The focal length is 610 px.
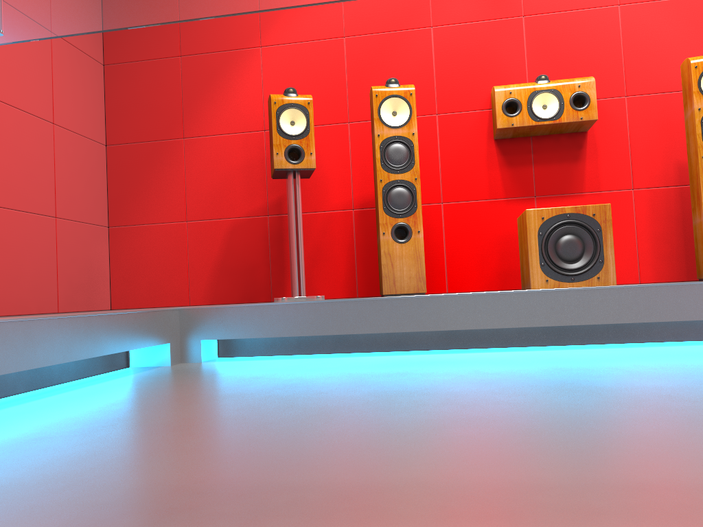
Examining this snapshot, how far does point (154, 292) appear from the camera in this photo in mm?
3617

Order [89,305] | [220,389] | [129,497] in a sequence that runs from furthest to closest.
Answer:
[89,305], [220,389], [129,497]

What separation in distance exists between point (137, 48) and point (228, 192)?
107cm

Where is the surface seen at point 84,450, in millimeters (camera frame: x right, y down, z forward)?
(-507, 355, 1154)

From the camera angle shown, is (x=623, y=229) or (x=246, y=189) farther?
(x=246, y=189)

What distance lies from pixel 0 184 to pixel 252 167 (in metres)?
1.30

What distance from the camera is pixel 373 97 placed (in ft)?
9.45

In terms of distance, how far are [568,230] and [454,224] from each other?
79cm

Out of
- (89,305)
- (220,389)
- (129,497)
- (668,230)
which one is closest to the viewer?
(129,497)

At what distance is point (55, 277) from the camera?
3.16 meters

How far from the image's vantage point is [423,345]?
9.09 feet

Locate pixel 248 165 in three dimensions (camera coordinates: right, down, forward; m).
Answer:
(-0.60, -0.58, 3.56)

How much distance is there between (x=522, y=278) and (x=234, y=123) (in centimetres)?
187

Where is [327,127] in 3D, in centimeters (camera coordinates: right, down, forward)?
(-14, -78, 349)

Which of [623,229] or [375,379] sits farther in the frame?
[623,229]

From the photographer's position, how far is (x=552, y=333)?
8.81 feet

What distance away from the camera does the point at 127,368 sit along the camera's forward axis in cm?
262

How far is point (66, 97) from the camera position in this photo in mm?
3339

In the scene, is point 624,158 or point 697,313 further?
point 624,158

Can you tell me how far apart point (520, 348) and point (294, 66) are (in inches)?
80.8

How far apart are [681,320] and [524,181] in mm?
1176

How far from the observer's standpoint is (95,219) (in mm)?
3554

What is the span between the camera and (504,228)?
3313 millimetres
